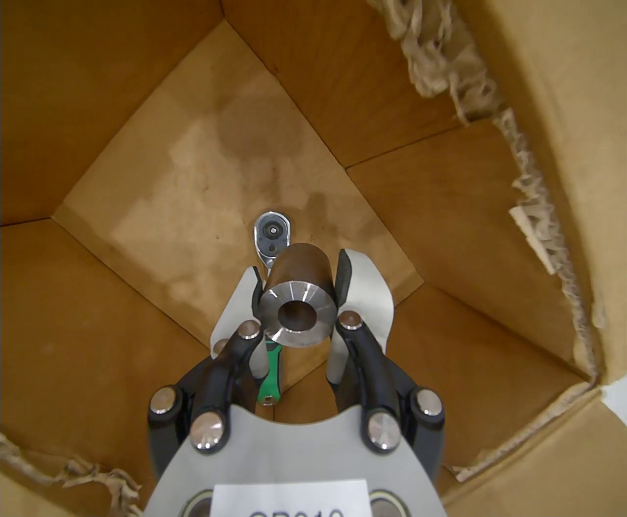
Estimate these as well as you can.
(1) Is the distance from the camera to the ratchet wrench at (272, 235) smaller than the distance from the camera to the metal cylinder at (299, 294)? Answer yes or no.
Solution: no
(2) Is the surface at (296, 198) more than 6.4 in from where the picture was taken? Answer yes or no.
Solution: yes
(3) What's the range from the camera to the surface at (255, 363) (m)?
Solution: roughly 0.085 m
